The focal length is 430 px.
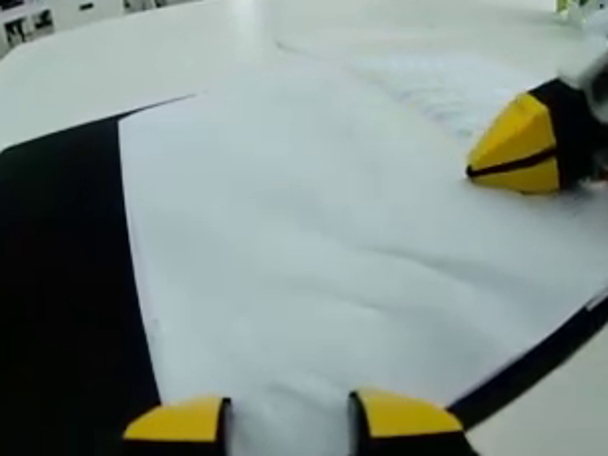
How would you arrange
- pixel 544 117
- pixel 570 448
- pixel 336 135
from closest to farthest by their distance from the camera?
pixel 570 448 < pixel 544 117 < pixel 336 135

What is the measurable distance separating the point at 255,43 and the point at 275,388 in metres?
0.457

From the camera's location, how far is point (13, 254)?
0.185 metres

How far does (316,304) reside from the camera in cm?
15.5

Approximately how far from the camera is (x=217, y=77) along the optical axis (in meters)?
0.381

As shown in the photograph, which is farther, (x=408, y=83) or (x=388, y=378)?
(x=408, y=83)

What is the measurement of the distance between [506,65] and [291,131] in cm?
30.1

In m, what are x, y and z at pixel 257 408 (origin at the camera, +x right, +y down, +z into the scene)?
(-0.014, 0.056, 0.122)

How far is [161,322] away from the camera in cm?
15.0

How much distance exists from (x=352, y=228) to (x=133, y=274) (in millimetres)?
99

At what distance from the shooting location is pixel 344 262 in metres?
0.171

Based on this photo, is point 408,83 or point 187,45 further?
point 187,45

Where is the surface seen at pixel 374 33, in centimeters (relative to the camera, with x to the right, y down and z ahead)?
(9.4, -25.5, 51.0)

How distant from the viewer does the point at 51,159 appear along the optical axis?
0.266m

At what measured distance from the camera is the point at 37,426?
114 mm

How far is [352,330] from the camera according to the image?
0.473 feet

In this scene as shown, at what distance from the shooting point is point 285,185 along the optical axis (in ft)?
0.711

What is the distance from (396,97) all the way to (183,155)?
0.520 feet

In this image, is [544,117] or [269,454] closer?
[269,454]

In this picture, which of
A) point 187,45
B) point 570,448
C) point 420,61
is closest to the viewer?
point 570,448

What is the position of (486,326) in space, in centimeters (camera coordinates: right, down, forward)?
(6.6, 3.6, 13.9)

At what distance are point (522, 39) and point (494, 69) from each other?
253 millimetres

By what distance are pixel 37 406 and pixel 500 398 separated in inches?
6.35
